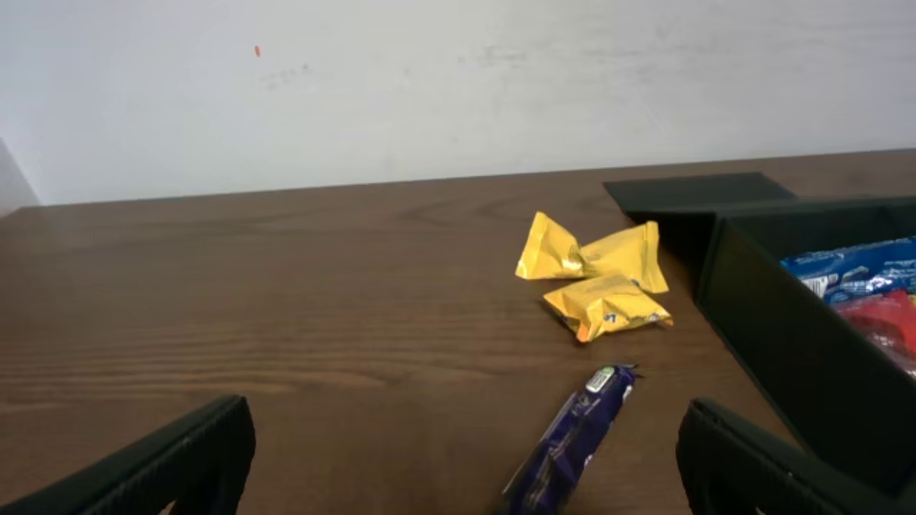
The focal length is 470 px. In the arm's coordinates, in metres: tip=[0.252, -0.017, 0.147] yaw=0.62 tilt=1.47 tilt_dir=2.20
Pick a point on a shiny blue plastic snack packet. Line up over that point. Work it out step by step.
Shiny blue plastic snack packet: pixel (541, 485)
Spot straight below the gripper: below the picture
Offset right in the picture ≈ 0.036 m
Offset up in the picture ≈ 0.070 m
Picture right, in the arm's axes = (cos(yaw), sin(yaw)) = (cos(0.62), sin(0.62)) = (0.814, 0.581)
Picture up, in the arm's axes = (-sin(yaw), cos(yaw)) = (-0.581, 0.814)
Move = offset right × picture right + offset up × picture up = 0.036 × (0.814, 0.581) + 0.070 × (-0.581, 0.814) = (-0.011, 0.078) m
Goal = tip + move = (0.252, -0.017) + (-0.011, 0.078) = (0.241, 0.061) m
Distance to move = √((-0.011)² + 0.078²) = 0.079 m
Lined up before the move (within 0.02 m)? 0.079 ≥ 0.02, so no
